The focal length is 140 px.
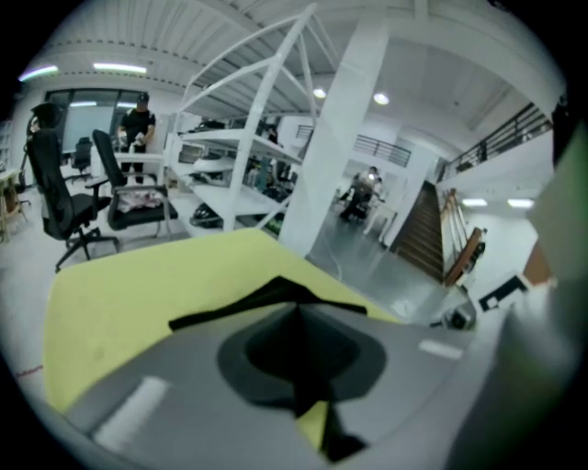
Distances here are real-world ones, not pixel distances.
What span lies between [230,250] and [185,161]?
5.202m

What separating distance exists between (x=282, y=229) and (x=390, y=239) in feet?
7.716

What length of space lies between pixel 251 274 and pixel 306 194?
2.475 feet

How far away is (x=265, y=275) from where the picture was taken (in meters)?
0.333

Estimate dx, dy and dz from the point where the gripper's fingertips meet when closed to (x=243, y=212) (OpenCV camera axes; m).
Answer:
(-0.329, -0.192, 0.700)

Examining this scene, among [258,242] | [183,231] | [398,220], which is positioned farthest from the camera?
[398,220]

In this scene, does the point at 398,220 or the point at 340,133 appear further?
the point at 398,220

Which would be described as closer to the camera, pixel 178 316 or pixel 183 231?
pixel 178 316

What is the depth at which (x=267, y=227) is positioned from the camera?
137.7 centimetres

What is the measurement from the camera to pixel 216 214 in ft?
4.188

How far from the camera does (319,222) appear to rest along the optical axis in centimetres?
110.9

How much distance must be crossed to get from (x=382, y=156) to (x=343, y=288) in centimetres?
673.2

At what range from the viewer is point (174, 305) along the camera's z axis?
7.09 inches

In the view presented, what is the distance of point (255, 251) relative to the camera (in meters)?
0.401

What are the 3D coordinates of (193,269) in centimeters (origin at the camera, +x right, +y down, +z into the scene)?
(-22.9, 7.6, 26.2)

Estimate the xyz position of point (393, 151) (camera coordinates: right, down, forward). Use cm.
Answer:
(406.1, -348.5, 455.7)

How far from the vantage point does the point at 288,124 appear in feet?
20.077

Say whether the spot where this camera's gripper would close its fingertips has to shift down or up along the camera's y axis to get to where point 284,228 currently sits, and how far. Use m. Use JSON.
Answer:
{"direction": "up", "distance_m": 0.109}

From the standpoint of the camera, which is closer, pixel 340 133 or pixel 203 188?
pixel 340 133

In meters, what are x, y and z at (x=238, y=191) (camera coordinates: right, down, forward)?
(-0.289, -0.219, 0.643)

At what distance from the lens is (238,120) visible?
4477 millimetres

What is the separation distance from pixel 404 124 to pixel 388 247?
19.402 feet

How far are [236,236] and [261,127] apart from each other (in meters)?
7.513

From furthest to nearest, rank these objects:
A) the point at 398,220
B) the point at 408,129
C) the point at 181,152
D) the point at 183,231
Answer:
the point at 408,129 > the point at 181,152 > the point at 398,220 > the point at 183,231

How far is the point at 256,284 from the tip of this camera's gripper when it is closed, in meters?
0.222

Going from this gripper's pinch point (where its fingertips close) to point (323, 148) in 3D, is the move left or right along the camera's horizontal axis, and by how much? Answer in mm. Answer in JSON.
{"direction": "right", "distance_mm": 173}

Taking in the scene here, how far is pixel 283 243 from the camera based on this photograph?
1114mm
